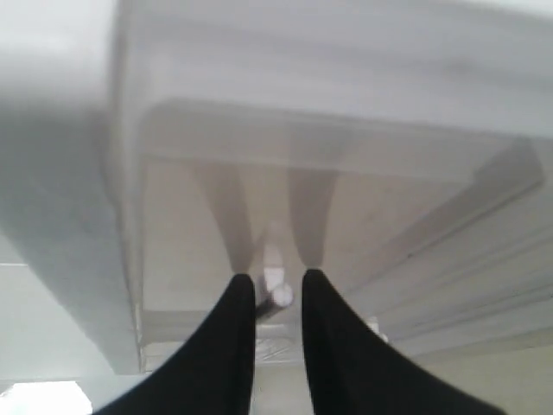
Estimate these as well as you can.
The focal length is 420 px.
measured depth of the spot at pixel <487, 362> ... 11 inches
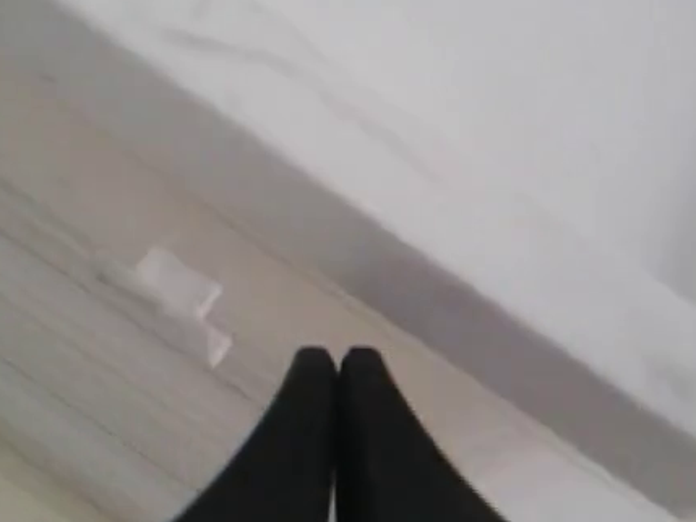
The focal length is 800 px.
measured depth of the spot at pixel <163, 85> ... 4 inches
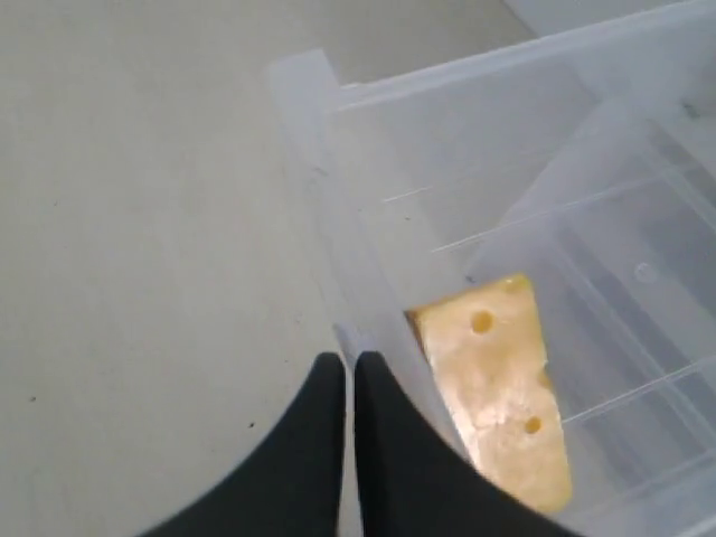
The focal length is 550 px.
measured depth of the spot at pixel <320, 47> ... 19 inches
